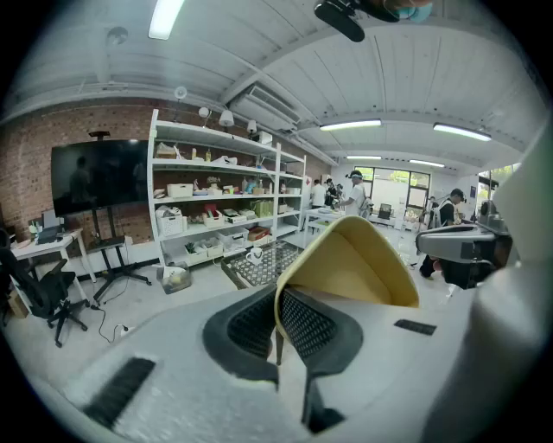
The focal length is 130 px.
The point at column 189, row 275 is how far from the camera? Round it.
Relative to the camera, the point at column 189, row 275 sits at a depth of 1.3 m.
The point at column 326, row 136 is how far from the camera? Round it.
Relative to the camera, the point at column 326, row 136 sits at a depth of 3.5 m.
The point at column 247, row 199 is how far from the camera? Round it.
Relative to the camera, the point at column 247, row 199 sits at a depth of 2.4 m.
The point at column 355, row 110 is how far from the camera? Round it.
Relative to the camera, the point at column 355, row 110 sits at a depth of 1.9 m.
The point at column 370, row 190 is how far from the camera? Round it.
Relative to the camera, the point at column 370, row 190 sits at a depth of 5.3 m.
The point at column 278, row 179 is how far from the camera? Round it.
Relative to the camera, the point at column 278, row 179 sits at a depth of 2.4 m.
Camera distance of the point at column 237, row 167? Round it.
In this image, the depth of the point at column 237, row 167 is roughly 1.7 m.
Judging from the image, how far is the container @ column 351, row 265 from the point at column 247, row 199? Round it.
The direct distance between the container @ column 351, row 265 and the point at column 247, row 199 works out to 2.4 m.
